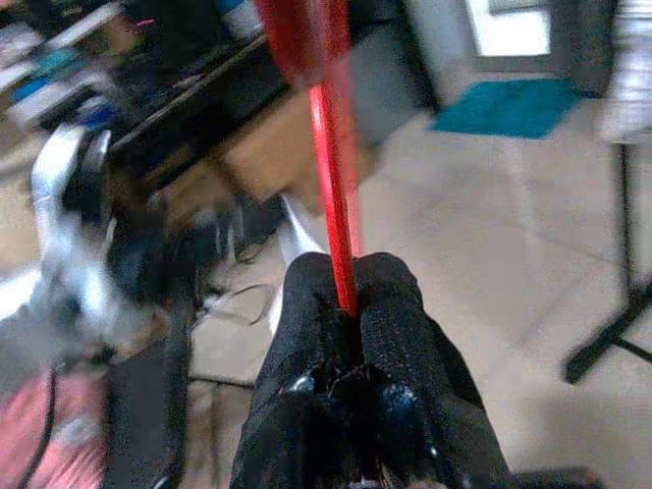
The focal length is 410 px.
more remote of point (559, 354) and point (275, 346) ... point (559, 354)
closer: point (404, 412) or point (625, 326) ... point (404, 412)
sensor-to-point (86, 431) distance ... 93 centimeters
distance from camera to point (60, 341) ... 23 centimeters
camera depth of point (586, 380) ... 84 centimeters
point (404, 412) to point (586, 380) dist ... 97 centimeters
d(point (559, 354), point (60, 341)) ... 95 centimeters
